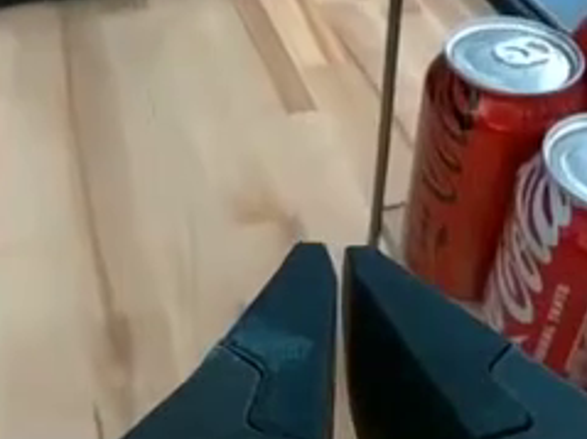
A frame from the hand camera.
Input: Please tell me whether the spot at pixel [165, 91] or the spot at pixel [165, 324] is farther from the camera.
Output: The spot at pixel [165, 91].
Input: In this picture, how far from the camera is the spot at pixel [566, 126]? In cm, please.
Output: 28.1cm.
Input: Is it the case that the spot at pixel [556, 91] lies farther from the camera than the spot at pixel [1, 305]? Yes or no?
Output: No.
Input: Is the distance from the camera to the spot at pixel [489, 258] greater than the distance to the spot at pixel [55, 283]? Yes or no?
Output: No.
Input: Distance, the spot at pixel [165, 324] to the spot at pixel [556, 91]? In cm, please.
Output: 23.5cm.
